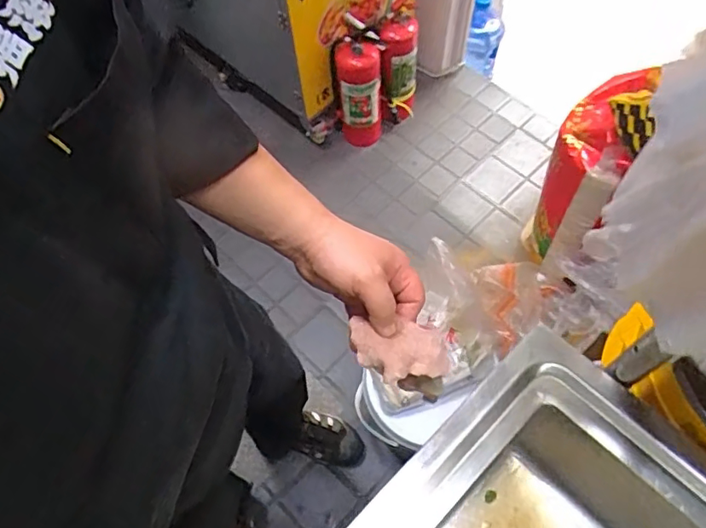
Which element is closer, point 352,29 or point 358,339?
point 358,339

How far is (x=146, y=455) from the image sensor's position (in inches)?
12.55

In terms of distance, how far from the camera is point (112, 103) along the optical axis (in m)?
0.26

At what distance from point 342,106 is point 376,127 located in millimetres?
157

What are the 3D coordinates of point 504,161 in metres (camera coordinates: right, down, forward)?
(0.508, -0.345, 1.857)

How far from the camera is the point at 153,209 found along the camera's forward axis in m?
0.32

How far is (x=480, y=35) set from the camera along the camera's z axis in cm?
208.0

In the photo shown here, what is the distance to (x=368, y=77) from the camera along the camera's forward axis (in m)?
1.67

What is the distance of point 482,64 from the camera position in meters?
2.21

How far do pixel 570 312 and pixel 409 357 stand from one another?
0.79 m

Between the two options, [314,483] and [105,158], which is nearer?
[105,158]

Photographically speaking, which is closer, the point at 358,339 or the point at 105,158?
the point at 105,158

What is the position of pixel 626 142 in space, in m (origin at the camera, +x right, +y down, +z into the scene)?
(0.548, -0.244, 1.111)

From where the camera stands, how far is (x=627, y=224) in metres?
0.41

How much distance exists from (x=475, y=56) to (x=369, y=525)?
78.50 inches

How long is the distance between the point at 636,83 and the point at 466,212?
0.72 meters

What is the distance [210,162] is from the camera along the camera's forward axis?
0.48 metres

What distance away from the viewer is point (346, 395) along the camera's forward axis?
60.69 inches

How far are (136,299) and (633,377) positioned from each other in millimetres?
596

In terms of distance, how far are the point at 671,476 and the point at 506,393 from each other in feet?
0.66

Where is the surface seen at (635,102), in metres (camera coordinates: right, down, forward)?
(0.551, -0.315, 1.080)

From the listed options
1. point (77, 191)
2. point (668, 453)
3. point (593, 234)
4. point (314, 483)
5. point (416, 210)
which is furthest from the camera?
point (416, 210)

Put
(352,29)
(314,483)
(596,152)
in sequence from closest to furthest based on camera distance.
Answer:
(596,152), (314,483), (352,29)
